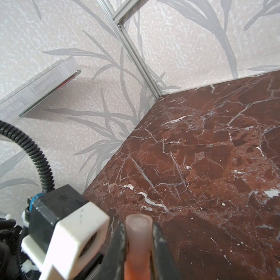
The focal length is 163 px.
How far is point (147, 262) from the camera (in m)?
0.07
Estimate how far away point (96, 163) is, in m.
0.73
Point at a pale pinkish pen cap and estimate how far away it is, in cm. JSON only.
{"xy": [137, 226], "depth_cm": 8.6}
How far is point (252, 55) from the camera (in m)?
0.51
